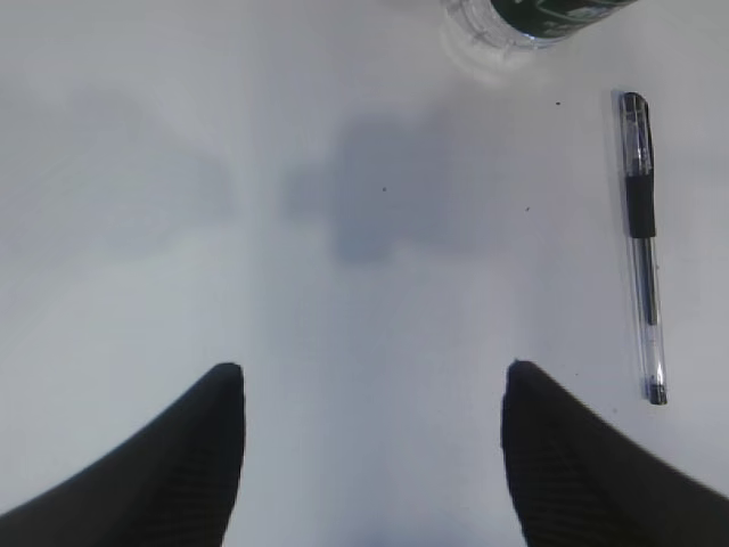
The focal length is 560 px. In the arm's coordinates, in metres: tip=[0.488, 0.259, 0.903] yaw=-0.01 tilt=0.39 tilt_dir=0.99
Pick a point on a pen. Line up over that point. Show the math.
Pen: pixel (633, 107)
Where the gripper would land: (306, 314)
Error right in the picture ≈ 0.154 m
Error up in the picture ≈ 0.097 m
Picture right, in the arm's axes = (cos(yaw), sin(yaw)) = (cos(-0.01), sin(-0.01)) = (1.000, -0.010)
Picture up, in the arm's axes = (-sin(yaw), cos(yaw)) = (0.010, 1.000)
Move = error right * picture right + error up * picture up = 0.154 * (1.000, -0.010) + 0.097 * (0.010, 1.000) = (0.155, 0.095) m
New position = tip + move = (0.488, 0.259) + (0.155, 0.095) = (0.643, 0.354) m
Length of the move = sqrt(0.155^2 + 0.095^2) = 0.182 m
Lined up before moving (within 0.02 m)? 0.182 >= 0.02, so no
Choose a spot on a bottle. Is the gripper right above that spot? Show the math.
Bottle: pixel (502, 23)
Where the gripper would land: (306, 314)
Error right in the picture ≈ 0.077 m
Error up in the picture ≈ 0.122 m
Picture right, in the arm's axes = (cos(yaw), sin(yaw)) = (cos(-0.01), sin(-0.01)) = (1.000, -0.010)
Picture up, in the arm's axes = (-sin(yaw), cos(yaw)) = (0.010, 1.000)
Move = error right * picture right + error up * picture up = 0.077 * (1.000, -0.010) + 0.122 * (0.010, 1.000) = (0.078, 0.121) m
New position = tip + move = (0.488, 0.259) + (0.078, 0.121) = (0.566, 0.380) m
Length of the move = sqrt(0.078^2 + 0.121^2) = 0.144 m
Lined up (within 0.02 m)? 0.144 >= 0.02, so no
